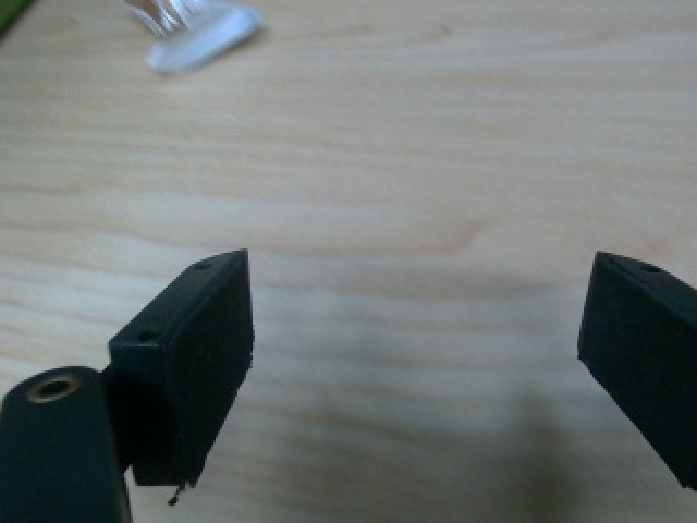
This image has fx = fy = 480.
From the camera's viewpoint, the closer of the point at (580, 134) and the point at (515, 293) is the point at (515, 293).
In camera coordinates, the point at (695, 454) has a depth of seven centimetres.
Of the two, the point at (216, 336) and the point at (519, 336), the farther is the point at (519, 336).
The z-distance from the camera to the point at (380, 136) is sixteen centimetres.
From the viewpoint of this photo, the point at (554, 266) is thirteen centimetres away.
